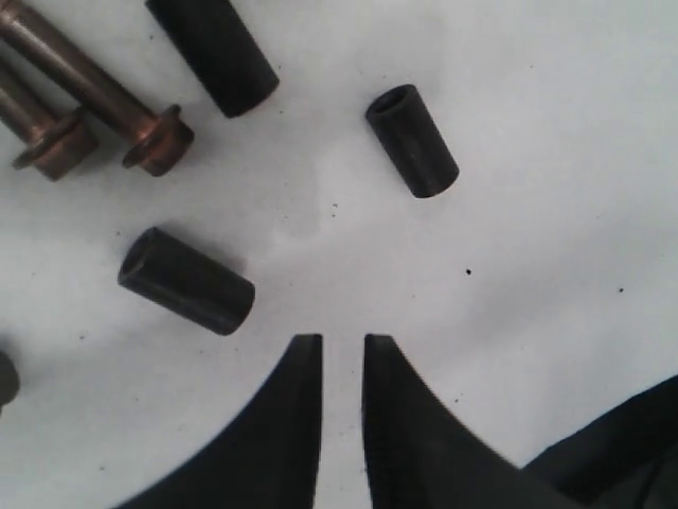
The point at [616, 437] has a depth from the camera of 27.3 centimeters.
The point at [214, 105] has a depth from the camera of 14.5 centimeters.
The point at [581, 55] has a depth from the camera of 19.8 centimeters.
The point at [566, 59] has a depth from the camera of 19.6 centimeters.
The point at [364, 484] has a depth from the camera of 20.7 centimeters.
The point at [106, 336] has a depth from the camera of 14.9 centimeters.
